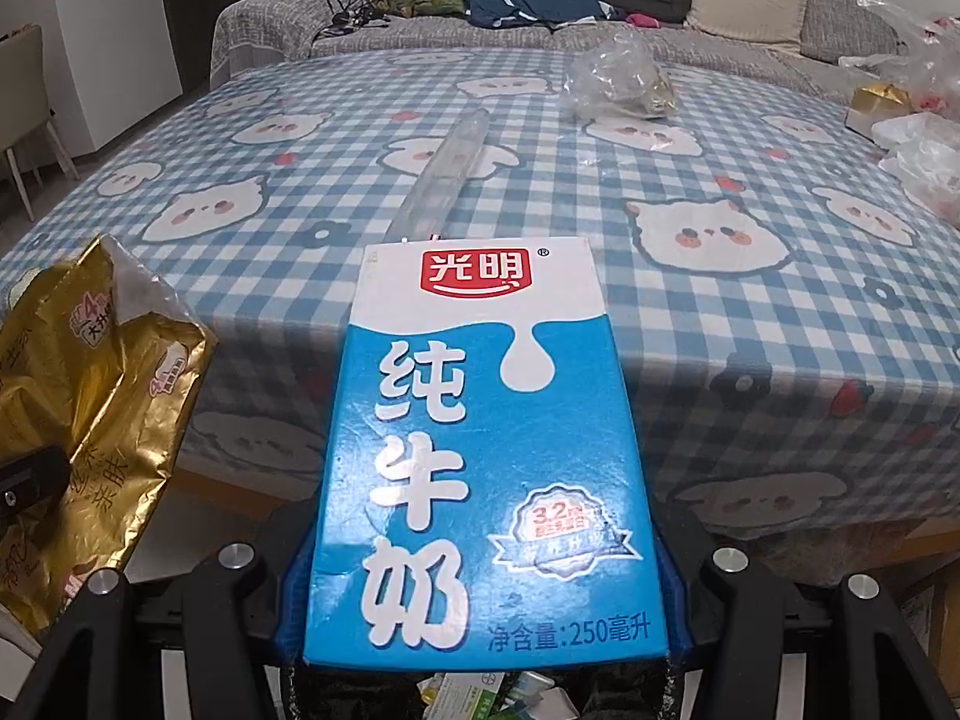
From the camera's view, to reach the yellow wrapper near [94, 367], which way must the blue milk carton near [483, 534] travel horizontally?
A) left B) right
A)
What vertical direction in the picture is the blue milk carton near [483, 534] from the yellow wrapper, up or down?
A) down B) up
A)
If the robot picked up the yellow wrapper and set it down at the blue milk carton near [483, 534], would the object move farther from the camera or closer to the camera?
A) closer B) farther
A)
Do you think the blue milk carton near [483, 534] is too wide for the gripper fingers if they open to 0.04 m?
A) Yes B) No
A)
